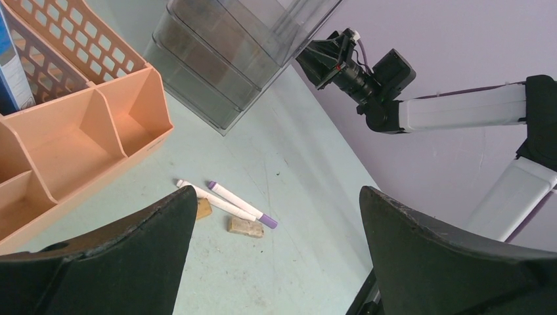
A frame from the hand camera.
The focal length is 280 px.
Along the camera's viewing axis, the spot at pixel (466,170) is 71.3 centimetres out.
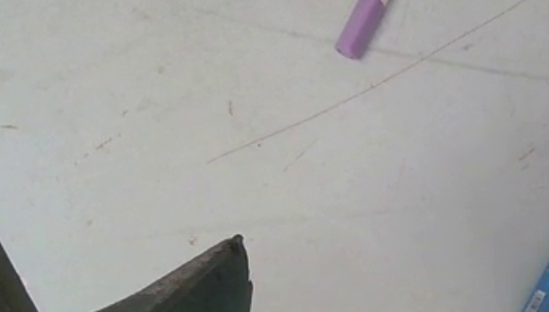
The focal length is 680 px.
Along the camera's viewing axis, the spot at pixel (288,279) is 32.3 centimetres out.
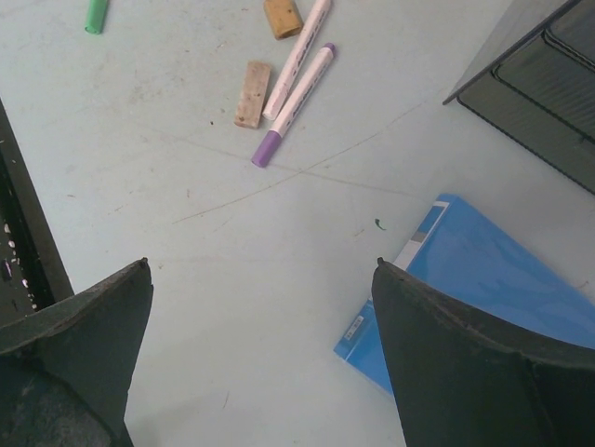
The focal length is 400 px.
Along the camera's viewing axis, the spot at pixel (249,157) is 33.4 centimetres out.
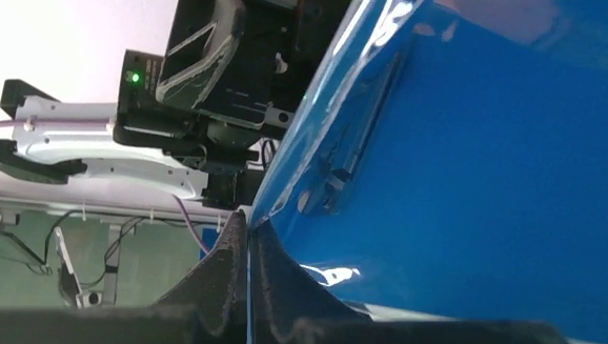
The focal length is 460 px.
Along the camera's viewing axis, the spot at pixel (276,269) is 9.7 centimetres out.
